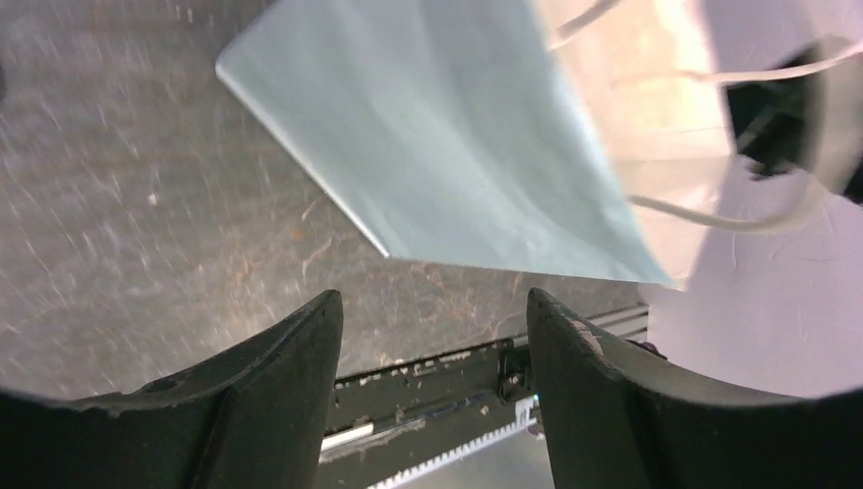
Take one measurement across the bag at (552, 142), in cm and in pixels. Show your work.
Physical size ≈ 31.6 cm
Opposite edges: (280, 142), (729, 142)
Size in the image = 729 − 280 = 449 px
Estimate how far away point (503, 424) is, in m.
0.566
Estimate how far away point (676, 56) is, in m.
0.246
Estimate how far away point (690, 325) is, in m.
0.757
